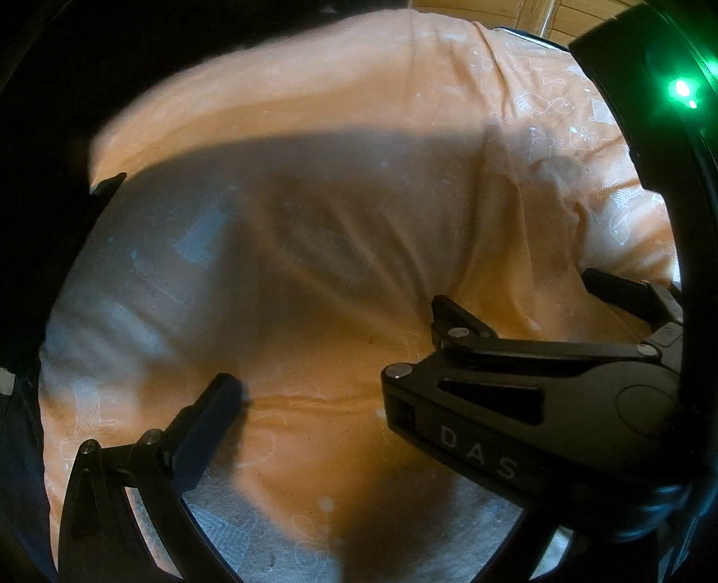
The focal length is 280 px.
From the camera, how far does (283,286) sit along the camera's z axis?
0.419 ft

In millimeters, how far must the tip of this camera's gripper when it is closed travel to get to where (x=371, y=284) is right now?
42

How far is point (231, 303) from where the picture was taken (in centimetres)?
12.3

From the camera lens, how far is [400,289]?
0.133 metres

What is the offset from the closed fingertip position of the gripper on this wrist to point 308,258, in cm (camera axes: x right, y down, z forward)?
(-2.3, -5.4, 0.1)

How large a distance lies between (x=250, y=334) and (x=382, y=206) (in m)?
0.093

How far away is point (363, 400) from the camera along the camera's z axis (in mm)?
116

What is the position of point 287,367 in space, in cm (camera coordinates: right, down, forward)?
(-3.0, 3.1, 11.9)

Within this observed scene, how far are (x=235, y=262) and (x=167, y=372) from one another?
0.217ft

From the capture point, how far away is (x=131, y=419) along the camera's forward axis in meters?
0.097

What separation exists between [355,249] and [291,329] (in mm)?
49

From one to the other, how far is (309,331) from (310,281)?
0.077ft

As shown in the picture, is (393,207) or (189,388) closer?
(189,388)

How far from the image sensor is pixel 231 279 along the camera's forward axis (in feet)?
0.414

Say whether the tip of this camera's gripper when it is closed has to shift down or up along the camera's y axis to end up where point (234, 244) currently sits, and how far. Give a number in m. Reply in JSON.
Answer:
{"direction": "up", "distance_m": 0.062}

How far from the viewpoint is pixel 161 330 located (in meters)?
0.114

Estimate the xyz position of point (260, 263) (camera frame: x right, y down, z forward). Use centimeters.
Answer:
(-4.7, -1.7, 12.9)

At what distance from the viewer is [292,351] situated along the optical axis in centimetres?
12.1

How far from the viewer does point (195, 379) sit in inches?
4.35

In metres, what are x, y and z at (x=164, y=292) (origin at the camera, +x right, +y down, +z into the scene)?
(-0.099, -0.003, 0.119)

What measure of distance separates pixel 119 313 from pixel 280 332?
0.317ft
